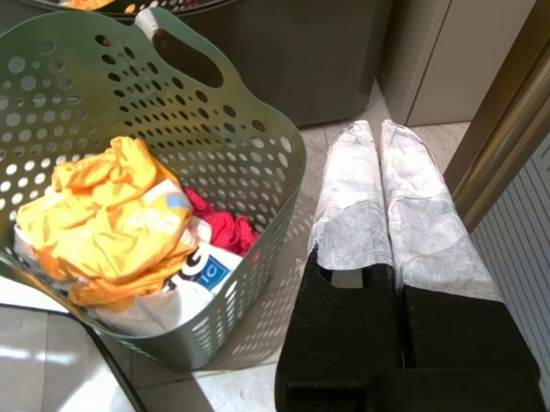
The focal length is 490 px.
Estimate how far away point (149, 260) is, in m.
0.625
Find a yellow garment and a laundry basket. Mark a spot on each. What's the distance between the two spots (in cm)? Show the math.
Yellow garment: pixel (111, 245), depth ≈ 62.0 cm
Laundry basket: pixel (71, 84), depth ≈ 64.6 cm
Gap in the image plane ≈ 21.8 cm
Depth gap = 64.6 − 62.0 = 2.6 cm
Straight-line distance = √(gap in the image plane² + depth gap²) = √(21.8² + 2.6²) = 22.0 cm
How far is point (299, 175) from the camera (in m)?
0.515
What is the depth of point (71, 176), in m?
0.664
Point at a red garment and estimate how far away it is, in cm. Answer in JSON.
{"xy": [232, 231], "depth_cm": 68.1}
